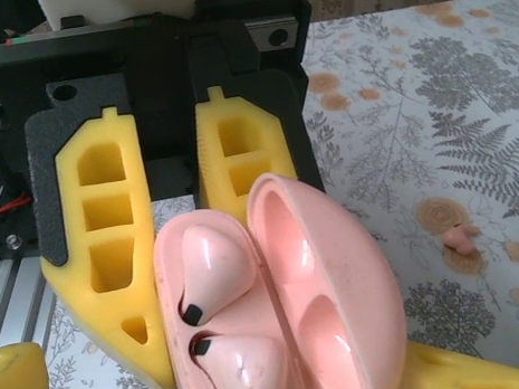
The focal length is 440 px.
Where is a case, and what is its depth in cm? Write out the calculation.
Location: (324, 296)
Edge pixels: (169, 346), (395, 283)
Apparent size = sqrt((395 - 169)^2 + (346 - 283)^2) = 235 px
True size ≈ 4.1 cm
Depth = focal length * true size / apparent size = 440 * 4.1 / 235 = 7.7 cm
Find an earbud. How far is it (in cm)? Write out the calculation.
Location: (219, 267)
Edge pixels: (185, 275), (255, 276)
Apparent size = sqrt((255 - 185)^2 + (276 - 275)^2) = 70 px
True size ≈ 1.3 cm
Depth = focal length * true size / apparent size = 440 * 1.3 / 70 = 8.2 cm
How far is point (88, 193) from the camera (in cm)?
9.9
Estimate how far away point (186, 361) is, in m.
0.077
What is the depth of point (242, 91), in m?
0.109
